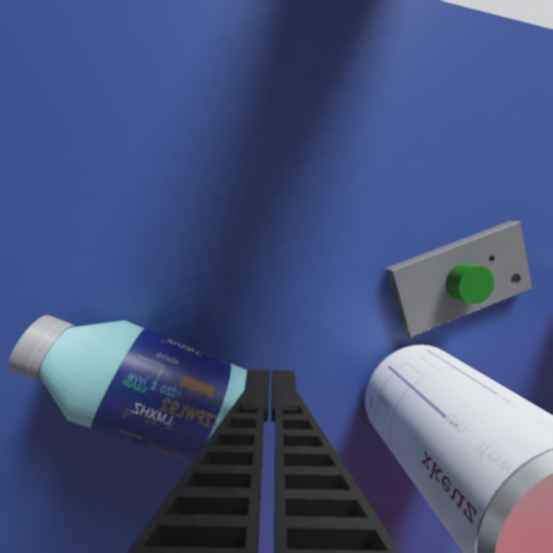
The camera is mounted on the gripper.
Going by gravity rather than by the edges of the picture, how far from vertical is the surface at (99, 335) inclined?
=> 21 deg
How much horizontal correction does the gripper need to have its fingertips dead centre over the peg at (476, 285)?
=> 0.140 metres
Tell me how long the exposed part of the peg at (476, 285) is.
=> 0.013 metres
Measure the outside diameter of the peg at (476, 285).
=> 0.025 metres
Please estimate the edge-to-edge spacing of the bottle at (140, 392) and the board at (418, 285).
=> 0.106 metres
